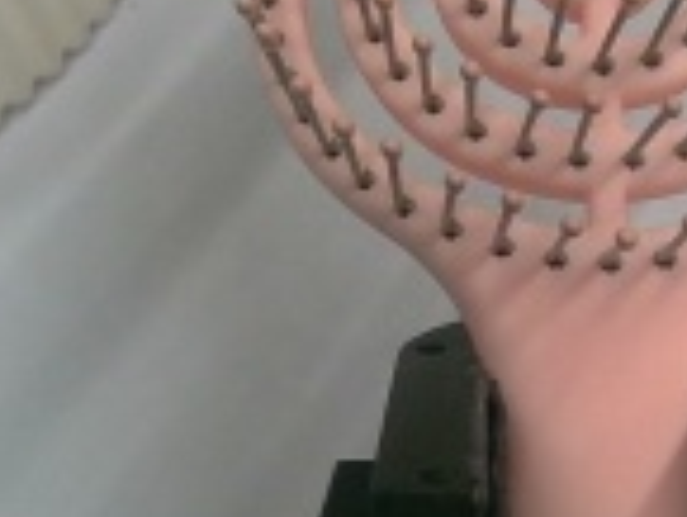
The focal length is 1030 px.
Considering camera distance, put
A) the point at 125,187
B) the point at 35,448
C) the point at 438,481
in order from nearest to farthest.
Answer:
the point at 438,481 < the point at 35,448 < the point at 125,187

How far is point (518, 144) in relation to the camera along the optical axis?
3.31 inches

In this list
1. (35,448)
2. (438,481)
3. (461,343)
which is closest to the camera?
(438,481)

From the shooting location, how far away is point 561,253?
0.085 metres

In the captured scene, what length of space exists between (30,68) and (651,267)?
13.8cm

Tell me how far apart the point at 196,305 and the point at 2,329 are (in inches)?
1.25

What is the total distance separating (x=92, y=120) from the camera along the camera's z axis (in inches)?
7.92

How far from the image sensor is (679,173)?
82mm

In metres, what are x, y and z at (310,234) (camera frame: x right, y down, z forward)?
(-0.005, -0.004, 0.185)

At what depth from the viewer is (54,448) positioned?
0.558 ft

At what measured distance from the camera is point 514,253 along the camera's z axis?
0.286 ft

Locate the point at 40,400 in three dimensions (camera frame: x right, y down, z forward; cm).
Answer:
(-4.8, 2.3, 17.4)

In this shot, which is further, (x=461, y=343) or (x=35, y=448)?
(x=35, y=448)

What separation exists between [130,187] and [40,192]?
0.016m

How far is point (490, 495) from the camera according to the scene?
83 mm

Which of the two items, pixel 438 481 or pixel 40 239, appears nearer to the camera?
pixel 438 481

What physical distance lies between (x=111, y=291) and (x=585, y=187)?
0.115 meters

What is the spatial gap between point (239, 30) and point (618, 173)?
0.451 ft

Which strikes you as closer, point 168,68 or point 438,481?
point 438,481

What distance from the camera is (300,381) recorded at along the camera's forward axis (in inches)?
6.77

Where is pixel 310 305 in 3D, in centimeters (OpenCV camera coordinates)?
(-0.5, 0.8, 17.9)

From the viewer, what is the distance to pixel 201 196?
7.53 inches

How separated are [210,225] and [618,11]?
0.116 m
